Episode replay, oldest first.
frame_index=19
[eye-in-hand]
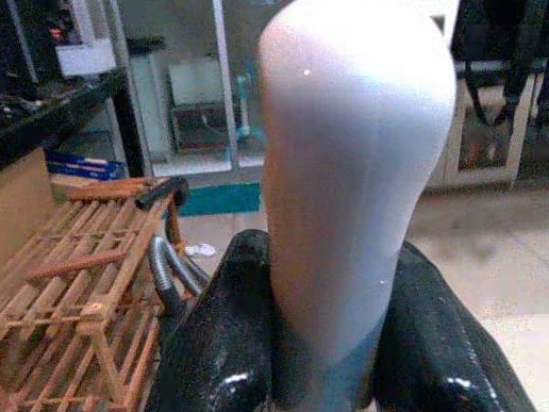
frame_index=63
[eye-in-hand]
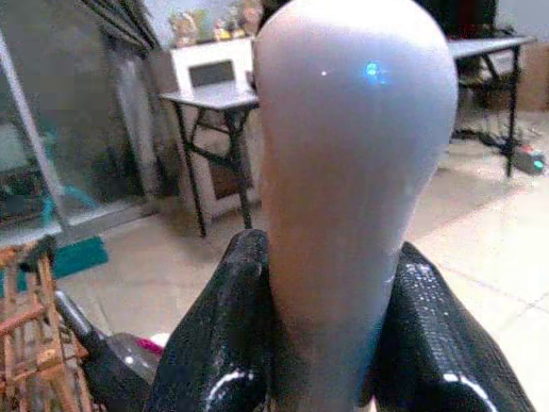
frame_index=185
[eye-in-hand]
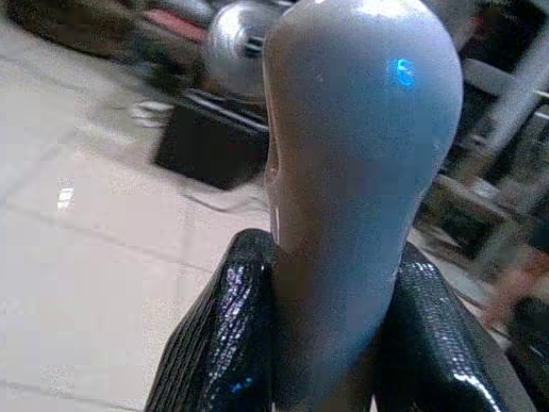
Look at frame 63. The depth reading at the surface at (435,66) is 6cm.
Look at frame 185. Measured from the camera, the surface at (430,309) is 6cm away.
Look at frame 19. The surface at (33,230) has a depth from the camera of 93cm.
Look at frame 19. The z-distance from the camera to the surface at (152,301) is 91cm.
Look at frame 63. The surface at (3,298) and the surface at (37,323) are 18cm apart.
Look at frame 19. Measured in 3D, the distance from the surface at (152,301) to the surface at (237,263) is 89cm.
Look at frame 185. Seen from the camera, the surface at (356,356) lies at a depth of 7cm.
